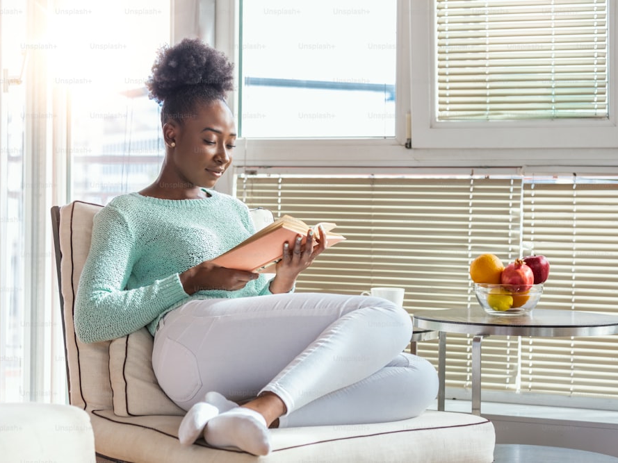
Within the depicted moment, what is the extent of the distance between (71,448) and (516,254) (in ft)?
6.37

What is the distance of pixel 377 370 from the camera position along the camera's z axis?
5.18 feet

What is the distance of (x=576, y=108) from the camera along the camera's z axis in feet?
8.37

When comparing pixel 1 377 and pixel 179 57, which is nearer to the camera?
pixel 179 57

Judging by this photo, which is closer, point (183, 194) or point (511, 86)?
point (183, 194)

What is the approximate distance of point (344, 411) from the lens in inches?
60.0

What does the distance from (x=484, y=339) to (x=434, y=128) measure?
0.78m

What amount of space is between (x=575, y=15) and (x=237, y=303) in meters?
1.65

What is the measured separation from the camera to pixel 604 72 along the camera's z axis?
2522 mm

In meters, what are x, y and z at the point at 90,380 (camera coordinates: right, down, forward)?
(-0.50, 0.34, 1.70)

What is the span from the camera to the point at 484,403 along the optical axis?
2.65 meters

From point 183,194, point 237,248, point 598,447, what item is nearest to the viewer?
point 237,248

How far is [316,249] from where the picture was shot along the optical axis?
1.92 m

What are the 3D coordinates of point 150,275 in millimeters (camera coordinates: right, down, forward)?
(-398, 110, 1864)

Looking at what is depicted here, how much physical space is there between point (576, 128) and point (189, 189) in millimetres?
1349

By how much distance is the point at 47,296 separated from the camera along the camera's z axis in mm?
3008

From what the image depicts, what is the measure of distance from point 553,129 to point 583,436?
1.04 metres

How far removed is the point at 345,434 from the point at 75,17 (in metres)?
2.23

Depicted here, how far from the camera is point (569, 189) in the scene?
2549 mm

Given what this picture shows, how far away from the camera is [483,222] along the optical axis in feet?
8.65

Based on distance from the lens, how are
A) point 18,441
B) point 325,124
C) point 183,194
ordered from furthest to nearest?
point 325,124, point 183,194, point 18,441

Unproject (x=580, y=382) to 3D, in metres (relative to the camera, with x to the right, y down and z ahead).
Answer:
(0.93, 0.52, 2.54)

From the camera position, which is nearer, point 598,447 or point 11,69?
point 598,447
